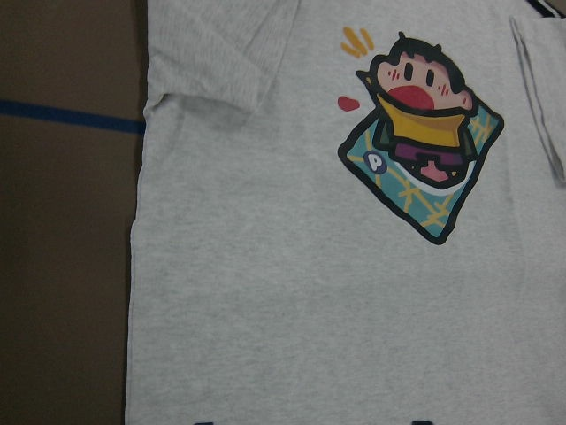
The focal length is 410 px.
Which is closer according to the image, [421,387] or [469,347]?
[421,387]

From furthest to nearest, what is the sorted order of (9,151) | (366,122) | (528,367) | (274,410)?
1. (528,367)
2. (366,122)
3. (274,410)
4. (9,151)

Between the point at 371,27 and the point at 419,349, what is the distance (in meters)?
0.30

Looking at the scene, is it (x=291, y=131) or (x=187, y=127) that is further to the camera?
(x=291, y=131)

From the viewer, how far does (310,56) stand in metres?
0.37

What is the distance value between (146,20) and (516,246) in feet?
1.35

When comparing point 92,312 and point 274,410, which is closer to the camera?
point 92,312

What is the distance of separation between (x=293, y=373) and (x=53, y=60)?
283 millimetres

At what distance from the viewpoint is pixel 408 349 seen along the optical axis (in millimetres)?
361

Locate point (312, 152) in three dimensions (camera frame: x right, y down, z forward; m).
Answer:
(0.025, -0.053, 0.351)

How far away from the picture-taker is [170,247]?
293 mm

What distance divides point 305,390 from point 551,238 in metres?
0.34

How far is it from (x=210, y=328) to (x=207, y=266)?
0.04 meters

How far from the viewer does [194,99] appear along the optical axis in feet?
1.03

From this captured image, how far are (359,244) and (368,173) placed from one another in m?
0.07

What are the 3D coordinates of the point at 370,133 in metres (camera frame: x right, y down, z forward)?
(0.080, -0.075, 0.380)

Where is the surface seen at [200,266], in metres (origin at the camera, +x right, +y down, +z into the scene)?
(-0.061, 0.038, 0.300)

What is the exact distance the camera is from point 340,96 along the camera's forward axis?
372mm

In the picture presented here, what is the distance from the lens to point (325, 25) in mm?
378

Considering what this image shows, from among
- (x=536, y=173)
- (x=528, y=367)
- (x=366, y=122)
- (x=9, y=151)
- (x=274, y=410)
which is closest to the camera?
(x=9, y=151)

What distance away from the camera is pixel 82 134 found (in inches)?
11.07

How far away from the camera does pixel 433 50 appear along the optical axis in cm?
43.0

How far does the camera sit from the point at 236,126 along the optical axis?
12.87 inches
